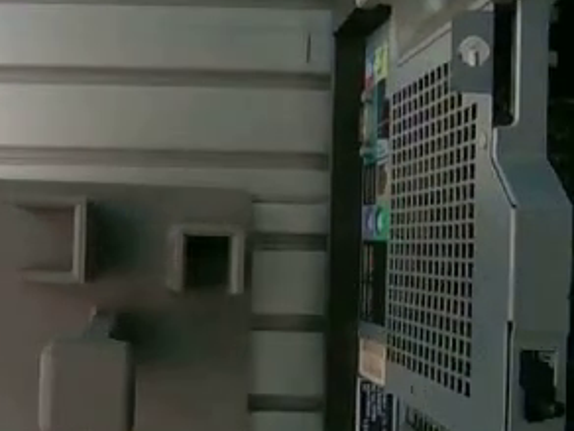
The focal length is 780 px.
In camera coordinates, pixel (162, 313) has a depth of 36.9 centimeters.
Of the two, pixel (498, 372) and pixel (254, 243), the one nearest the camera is pixel (498, 372).
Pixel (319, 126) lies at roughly 39.1 centimeters from the camera.
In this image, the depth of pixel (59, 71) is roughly 37.0 centimeters.
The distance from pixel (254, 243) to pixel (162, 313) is 5.7 centimeters.
